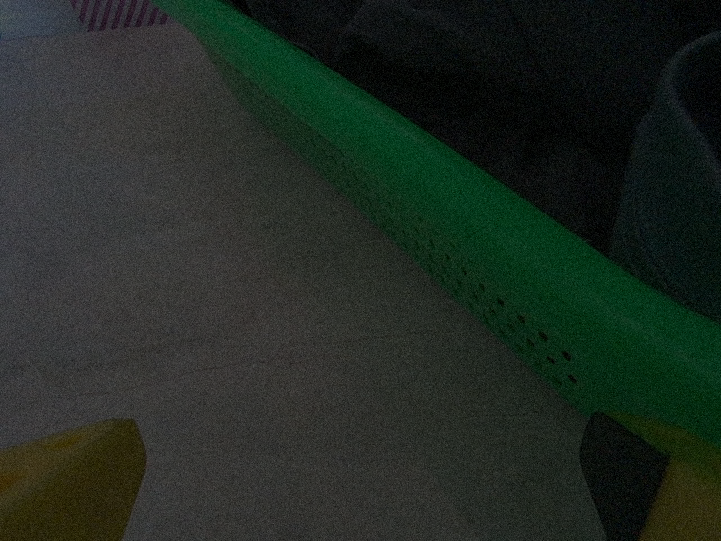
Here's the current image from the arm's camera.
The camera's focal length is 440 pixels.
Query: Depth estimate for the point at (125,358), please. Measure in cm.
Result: 18.5 cm
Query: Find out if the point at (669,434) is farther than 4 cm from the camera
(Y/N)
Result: Y
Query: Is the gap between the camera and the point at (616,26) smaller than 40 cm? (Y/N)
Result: Y
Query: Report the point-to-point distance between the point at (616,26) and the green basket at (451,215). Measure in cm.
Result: 11.2 cm
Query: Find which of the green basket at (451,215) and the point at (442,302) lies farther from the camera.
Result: The point at (442,302)
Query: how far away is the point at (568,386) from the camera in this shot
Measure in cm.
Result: 13.4 cm
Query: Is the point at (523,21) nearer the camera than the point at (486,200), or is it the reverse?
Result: The point at (486,200)
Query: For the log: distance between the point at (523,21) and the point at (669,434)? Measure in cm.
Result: 14.0 cm
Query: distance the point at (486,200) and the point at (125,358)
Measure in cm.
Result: 16.4 cm
